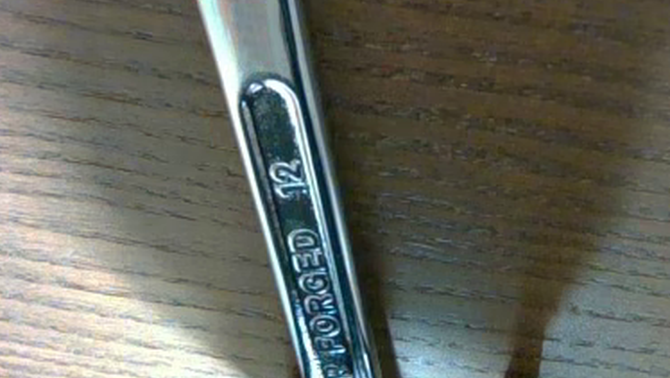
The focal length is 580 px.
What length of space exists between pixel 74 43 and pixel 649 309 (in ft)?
0.27

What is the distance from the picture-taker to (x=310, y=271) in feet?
0.25

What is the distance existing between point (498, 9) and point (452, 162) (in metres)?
0.02

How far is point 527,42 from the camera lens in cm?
6.3

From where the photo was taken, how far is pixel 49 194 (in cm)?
8.1

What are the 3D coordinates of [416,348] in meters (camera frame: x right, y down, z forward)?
(0.012, 0.024, 0.086)

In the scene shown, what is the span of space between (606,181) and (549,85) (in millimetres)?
15

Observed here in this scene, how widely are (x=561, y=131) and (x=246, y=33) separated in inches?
1.49

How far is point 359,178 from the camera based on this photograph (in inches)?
2.91

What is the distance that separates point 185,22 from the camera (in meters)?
0.07

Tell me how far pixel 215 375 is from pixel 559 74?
0.224 ft

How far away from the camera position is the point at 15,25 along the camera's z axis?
0.07 meters

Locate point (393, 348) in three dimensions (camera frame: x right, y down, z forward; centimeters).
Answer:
(0.9, 2.4, 8.7)

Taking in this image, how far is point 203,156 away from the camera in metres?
0.08

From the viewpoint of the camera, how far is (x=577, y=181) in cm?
7.0

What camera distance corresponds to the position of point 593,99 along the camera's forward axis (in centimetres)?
6.5

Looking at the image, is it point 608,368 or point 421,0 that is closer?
point 421,0

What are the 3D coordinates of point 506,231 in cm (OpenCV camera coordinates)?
(2.3, 0.6, 7.5)
